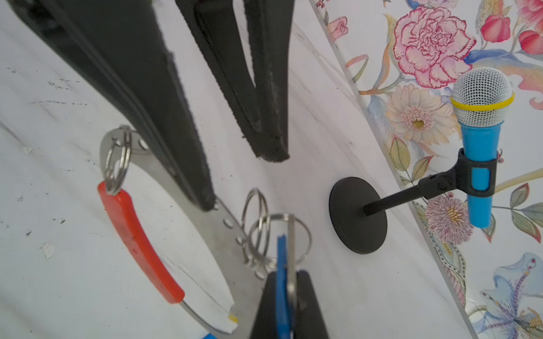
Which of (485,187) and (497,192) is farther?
(497,192)

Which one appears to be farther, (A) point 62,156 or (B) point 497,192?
(B) point 497,192

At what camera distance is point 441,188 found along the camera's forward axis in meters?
0.335

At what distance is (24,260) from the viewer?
0.262m

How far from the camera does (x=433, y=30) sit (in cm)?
46.6

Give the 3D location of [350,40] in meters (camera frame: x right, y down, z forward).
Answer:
(0.187, -0.286, 0.607)

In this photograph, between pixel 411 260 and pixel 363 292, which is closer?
pixel 363 292

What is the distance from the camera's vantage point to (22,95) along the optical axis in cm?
29.3

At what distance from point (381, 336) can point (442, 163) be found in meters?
0.308

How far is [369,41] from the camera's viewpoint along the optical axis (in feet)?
1.874

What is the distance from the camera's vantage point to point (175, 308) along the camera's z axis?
305 mm

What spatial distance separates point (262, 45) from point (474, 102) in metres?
0.263

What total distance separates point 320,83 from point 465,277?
0.448 m

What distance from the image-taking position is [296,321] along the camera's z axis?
77 mm

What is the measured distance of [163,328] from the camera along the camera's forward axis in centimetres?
29.5

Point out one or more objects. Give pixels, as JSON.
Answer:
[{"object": "keyring", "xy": [231, 229]}]

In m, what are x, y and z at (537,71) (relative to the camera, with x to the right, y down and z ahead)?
(0.399, -0.137, 0.376)

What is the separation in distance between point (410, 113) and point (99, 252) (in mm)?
549
